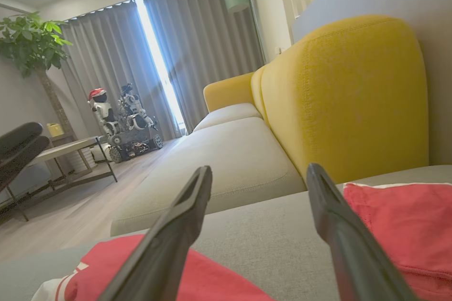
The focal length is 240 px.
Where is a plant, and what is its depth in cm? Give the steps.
Pixel: (28, 41)
Edge pixels: (16, 67), (42, 19)
Apparent span = √((42 - 16)² + (67 - 19)²) = 55 px
Real span ≈ 65.2 cm
Distance from the camera = focal length · real span / apparent span = 240 · 65.2 / 55 = 284.5 cm
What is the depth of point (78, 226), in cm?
148.0
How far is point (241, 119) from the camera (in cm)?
157.6
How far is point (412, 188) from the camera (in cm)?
29.2
